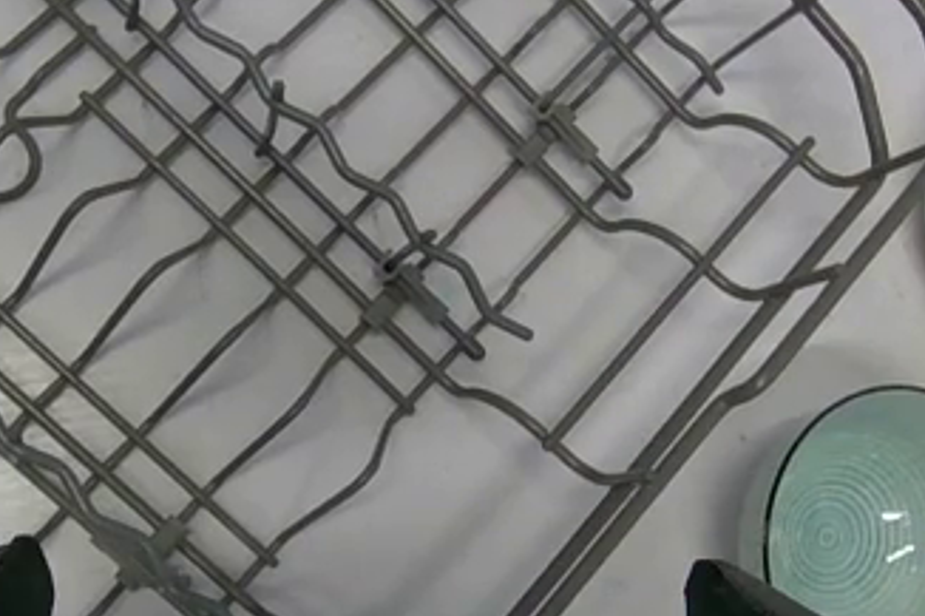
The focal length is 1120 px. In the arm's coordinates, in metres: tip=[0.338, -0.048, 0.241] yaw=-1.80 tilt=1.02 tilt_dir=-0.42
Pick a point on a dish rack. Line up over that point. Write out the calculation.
Dish rack: at (262, 183)
Spot straight below the gripper: (196, 573)
Gap right in the picture ≈ 0.018 m
Gap up in the picture ≈ 0.131 m
Picture right, in the arm's axes = (cos(yaw), sin(yaw)) = (cos(-1.80), sin(-1.80)) = (-0.227, -0.974)
Picture up, in the arm's axes = (-sin(yaw), cos(yaw)) = (0.974, -0.227)
Move = gap right · picture right + gap up · picture up = 0.018 · (-0.227, -0.974) + 0.131 · (0.974, -0.227) = (0.124, -0.047) m
New position = tip + move = (0.338, -0.048) + (0.124, -0.047) = (0.462, -0.095) m
Length of the move = √(0.124² + (-0.047)²) = 0.133 m
Lined up before the move (within 0.02 m)? 0.133 ≥ 0.02, so no
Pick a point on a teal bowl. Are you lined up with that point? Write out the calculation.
Teal bowl: at (886, 523)
Spot straight below the gripper: (196, 573)
Gap right in the picture ≈ 0.257 m
Gap up in the picture ≈ 0.020 m
Picture right, in the arm's axes = (cos(yaw), sin(yaw)) = (cos(-1.80), sin(-1.80)) = (-0.227, -0.974)
Picture up, in the arm's axes = (-sin(yaw), cos(yaw)) = (0.974, -0.227)
Move = gap right · picture right + gap up · picture up = 0.257 · (-0.227, -0.974) + 0.020 · (0.974, -0.227) = (-0.039, -0.255) m
New position = tip + move = (0.338, -0.048) + (-0.039, -0.255) = (0.299, -0.303) m
Length of the move = √((-0.039)² + (-0.255)²) = 0.258 m
Lined up (within 0.02 m)? 0.258 ≥ 0.02, so no
